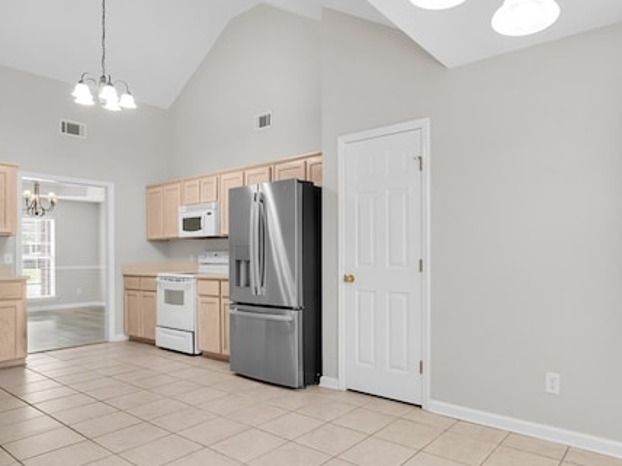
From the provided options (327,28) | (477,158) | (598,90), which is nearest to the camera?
(598,90)

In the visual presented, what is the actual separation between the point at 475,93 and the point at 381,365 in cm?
218

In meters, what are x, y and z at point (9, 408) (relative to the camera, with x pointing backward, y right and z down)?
(-3.56, -2.26, 1.35)

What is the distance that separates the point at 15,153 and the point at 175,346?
290 cm

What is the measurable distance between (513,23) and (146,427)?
10.3ft

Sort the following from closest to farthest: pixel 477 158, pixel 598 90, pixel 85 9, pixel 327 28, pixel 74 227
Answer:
1. pixel 598 90
2. pixel 477 158
3. pixel 327 28
4. pixel 85 9
5. pixel 74 227

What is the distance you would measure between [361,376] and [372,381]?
121 millimetres

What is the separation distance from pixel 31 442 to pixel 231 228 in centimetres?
219

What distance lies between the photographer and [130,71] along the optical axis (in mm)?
6101

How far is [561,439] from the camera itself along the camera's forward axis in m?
2.42

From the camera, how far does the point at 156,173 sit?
22.0 feet

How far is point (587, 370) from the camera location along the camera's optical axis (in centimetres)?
235

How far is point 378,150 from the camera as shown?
3480 mm

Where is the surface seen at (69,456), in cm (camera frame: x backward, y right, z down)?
(-263, -137, 129)

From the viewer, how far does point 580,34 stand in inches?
96.0

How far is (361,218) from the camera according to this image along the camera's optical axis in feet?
11.8

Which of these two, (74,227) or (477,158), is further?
(74,227)

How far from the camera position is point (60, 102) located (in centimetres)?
592

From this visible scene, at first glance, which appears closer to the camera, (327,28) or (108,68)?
(327,28)

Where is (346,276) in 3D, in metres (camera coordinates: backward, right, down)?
(-3.65, 0.32, 0.37)

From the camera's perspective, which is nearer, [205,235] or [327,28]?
[327,28]

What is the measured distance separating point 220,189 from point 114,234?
178cm

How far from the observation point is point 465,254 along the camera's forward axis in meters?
2.91
